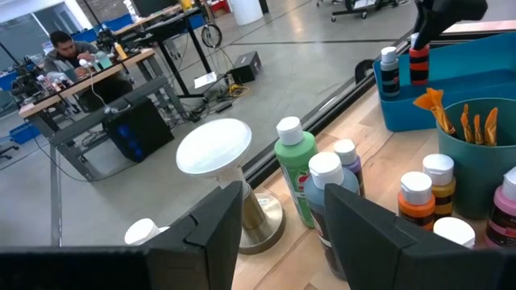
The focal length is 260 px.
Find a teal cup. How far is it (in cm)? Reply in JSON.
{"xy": [484, 162], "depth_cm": 24.4}
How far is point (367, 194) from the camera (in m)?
0.381
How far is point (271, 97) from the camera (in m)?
2.733
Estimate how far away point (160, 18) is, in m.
2.925
